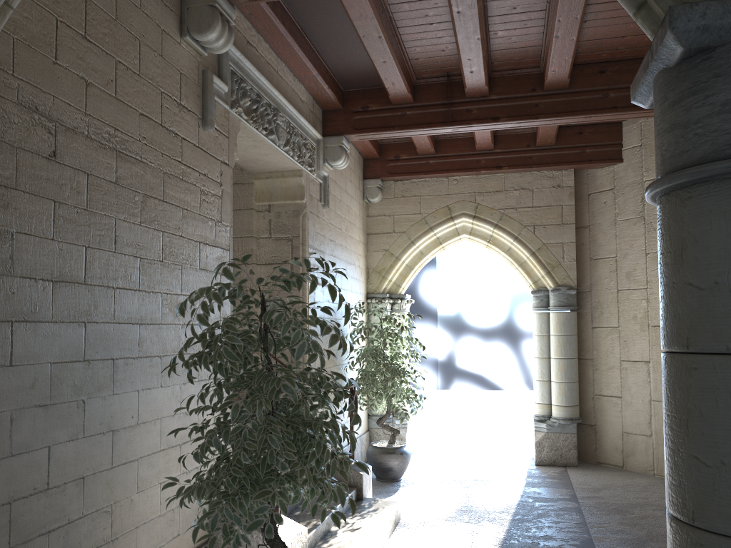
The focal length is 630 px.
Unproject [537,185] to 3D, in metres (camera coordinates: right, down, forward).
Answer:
(1.73, -1.19, 6.38)

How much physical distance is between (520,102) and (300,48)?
1.77m

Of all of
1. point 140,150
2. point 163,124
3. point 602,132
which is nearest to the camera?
point 140,150

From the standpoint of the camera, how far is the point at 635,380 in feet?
19.4

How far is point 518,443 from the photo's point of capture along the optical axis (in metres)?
7.49

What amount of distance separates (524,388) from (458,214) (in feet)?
9.09

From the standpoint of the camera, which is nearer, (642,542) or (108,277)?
(108,277)

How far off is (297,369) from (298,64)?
2.48m

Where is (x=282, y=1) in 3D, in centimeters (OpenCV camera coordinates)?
(-50, -181, 378)

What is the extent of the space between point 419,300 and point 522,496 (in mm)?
3787

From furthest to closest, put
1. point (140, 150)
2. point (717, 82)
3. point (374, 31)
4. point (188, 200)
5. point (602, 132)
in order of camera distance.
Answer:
point (602, 132)
point (374, 31)
point (188, 200)
point (140, 150)
point (717, 82)

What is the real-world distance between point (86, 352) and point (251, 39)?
235cm

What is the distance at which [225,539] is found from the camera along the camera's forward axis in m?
2.15

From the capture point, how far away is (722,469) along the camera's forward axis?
81 centimetres

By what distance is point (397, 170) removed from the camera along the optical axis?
6.58 m

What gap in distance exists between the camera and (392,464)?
553cm

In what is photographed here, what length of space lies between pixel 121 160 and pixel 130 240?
31 centimetres

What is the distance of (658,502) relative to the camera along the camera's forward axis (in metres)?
4.85

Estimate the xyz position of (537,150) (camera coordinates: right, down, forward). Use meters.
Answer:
(1.71, -1.51, 6.25)

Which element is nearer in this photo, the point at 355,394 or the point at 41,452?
the point at 41,452

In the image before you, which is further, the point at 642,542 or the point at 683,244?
the point at 642,542

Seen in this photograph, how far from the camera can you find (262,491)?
6.94ft

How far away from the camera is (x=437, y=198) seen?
21.6 ft
